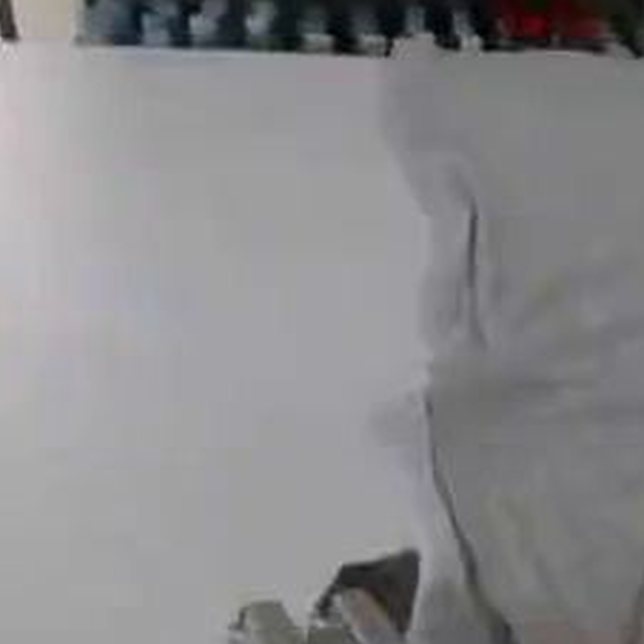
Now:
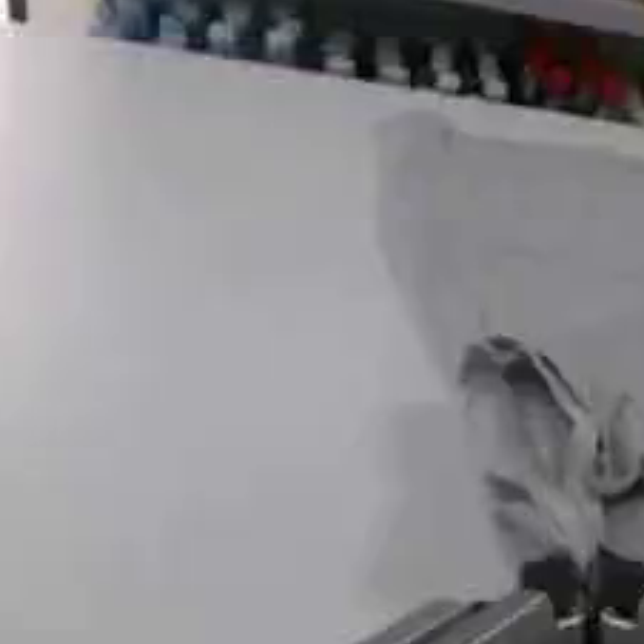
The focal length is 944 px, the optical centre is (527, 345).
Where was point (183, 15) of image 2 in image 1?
[163, 11]
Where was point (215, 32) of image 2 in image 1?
[195, 24]
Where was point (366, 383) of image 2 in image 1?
[345, 307]
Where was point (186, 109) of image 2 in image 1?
[172, 100]
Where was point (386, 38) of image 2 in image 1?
[359, 7]
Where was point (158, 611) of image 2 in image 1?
[193, 485]
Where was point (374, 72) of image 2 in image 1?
[353, 43]
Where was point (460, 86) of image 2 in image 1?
[436, 42]
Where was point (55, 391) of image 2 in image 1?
[93, 340]
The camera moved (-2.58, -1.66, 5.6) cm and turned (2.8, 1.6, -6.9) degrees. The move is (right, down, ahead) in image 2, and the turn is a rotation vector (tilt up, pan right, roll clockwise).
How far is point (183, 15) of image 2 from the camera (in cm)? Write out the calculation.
In image 1: (163, 11)
Lens distortion: small
Corrected for the turn = (163, 11) rotated by (-2.8, -1.6, 6.9) degrees = (179, 16)
Shift in x = 179 - 183 = -4 px, too small to triangulate
Estimated depth ~ 126.1 cm
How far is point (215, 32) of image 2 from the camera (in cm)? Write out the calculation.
In image 1: (195, 24)
Lens distortion: small
Corrected for the turn = (195, 24) rotated by (-2.8, -1.6, 6.9) degrees = (209, 33)
Shift in x = 209 - 215 = -6 px, too small to triangulate
Estimated depth ~ 119.7 cm
